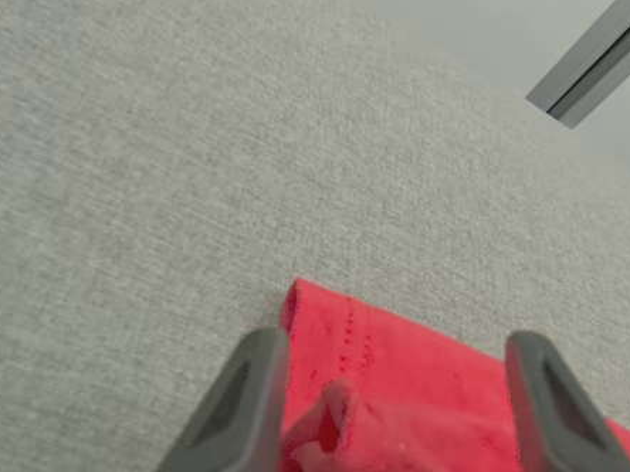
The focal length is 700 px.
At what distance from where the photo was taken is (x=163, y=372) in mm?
150

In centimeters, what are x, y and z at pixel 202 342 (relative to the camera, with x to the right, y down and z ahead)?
(-2.5, 2.4, 15.8)

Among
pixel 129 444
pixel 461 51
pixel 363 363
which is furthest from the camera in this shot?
pixel 461 51

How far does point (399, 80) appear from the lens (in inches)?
11.41

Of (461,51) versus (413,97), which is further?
(461,51)

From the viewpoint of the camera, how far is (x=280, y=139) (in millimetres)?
218

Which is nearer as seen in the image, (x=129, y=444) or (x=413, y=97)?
(x=129, y=444)

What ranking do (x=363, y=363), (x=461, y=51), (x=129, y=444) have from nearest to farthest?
1. (x=129, y=444)
2. (x=363, y=363)
3. (x=461, y=51)

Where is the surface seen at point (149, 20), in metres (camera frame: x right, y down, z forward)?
(-0.049, -0.065, 0.227)

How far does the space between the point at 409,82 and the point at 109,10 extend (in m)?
0.123

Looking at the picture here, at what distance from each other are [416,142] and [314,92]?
4.2 centimetres

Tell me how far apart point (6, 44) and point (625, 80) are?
0.589 meters

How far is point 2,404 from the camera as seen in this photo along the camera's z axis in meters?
0.132

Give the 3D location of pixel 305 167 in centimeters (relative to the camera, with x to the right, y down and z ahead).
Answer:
(-0.2, -2.0, 21.5)

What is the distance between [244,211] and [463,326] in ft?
0.235

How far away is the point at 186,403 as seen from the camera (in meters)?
0.147

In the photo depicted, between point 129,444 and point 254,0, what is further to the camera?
point 254,0

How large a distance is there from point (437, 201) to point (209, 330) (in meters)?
0.107

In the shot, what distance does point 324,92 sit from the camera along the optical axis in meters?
0.250

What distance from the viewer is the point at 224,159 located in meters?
0.200

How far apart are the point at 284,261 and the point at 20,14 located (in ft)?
0.313

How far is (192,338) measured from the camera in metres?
0.158

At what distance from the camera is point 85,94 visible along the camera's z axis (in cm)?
19.2
